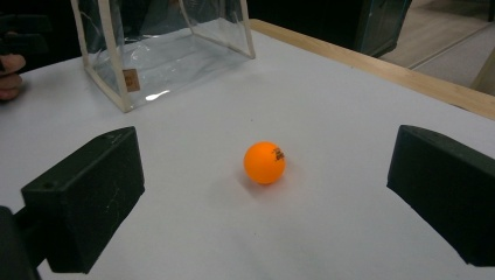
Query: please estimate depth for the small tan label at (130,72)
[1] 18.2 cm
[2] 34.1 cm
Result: [2] 34.1 cm
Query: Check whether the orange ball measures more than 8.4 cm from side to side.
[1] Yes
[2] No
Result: [2] No
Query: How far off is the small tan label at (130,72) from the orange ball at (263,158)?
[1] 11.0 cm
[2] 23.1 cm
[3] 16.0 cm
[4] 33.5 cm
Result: [2] 23.1 cm
